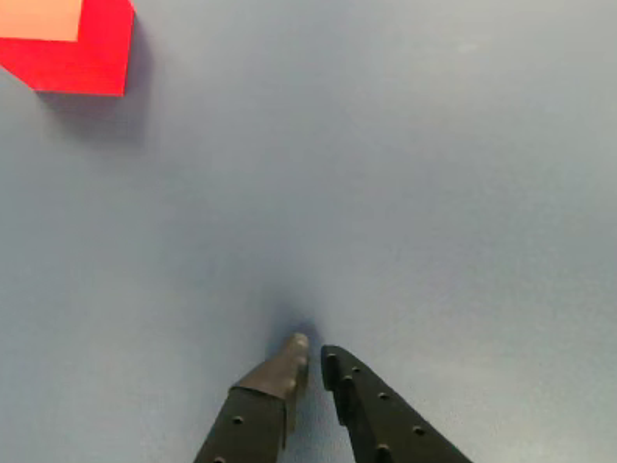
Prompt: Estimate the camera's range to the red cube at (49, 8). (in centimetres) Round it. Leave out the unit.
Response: 11

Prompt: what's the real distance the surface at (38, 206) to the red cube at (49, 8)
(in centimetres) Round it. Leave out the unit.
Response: 7

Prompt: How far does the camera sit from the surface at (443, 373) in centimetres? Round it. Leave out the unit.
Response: 14

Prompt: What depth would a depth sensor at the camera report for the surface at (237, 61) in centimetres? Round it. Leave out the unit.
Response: 15

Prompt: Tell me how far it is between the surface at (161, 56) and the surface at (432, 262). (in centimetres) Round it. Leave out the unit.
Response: 13

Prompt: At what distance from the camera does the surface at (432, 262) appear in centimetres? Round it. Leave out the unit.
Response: 14

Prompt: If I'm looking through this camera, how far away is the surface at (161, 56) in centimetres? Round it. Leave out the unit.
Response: 14

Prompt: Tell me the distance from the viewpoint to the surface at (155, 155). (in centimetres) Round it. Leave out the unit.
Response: 14

